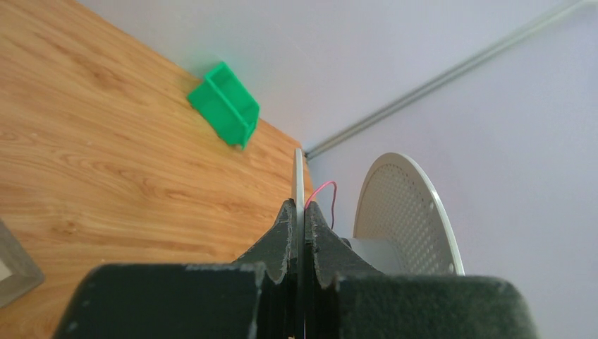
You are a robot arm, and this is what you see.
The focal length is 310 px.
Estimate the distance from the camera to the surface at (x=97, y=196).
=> Depth: 42.0 centimetres.
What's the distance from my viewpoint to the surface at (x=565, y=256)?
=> Estimated at 69.1 centimetres.
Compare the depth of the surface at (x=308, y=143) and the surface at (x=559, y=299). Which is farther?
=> The surface at (x=308, y=143), by depth.
